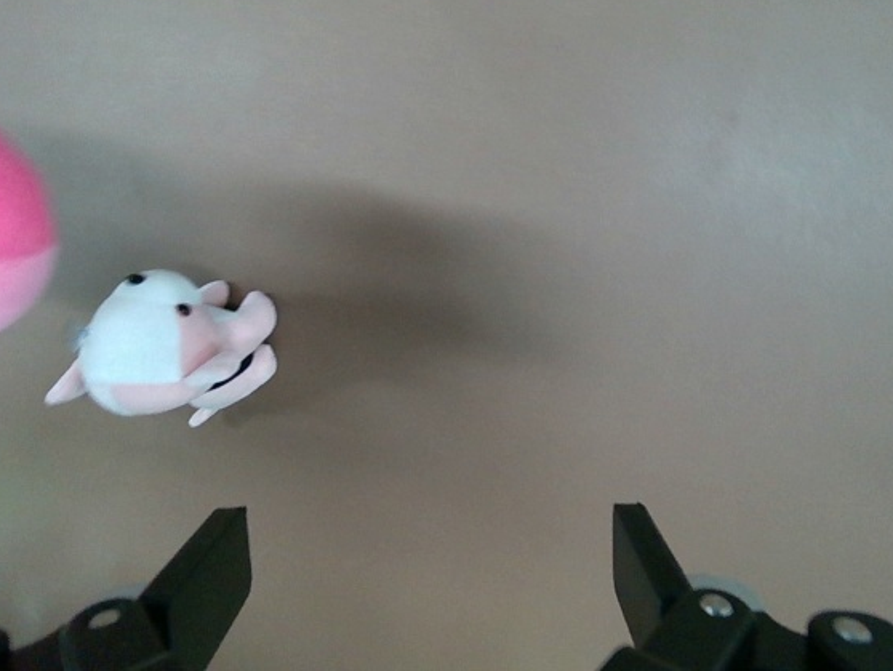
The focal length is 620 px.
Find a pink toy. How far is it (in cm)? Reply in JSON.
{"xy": [160, 346], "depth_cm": 47.1}
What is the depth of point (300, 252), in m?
0.594
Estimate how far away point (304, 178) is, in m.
0.582
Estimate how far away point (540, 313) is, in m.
0.559
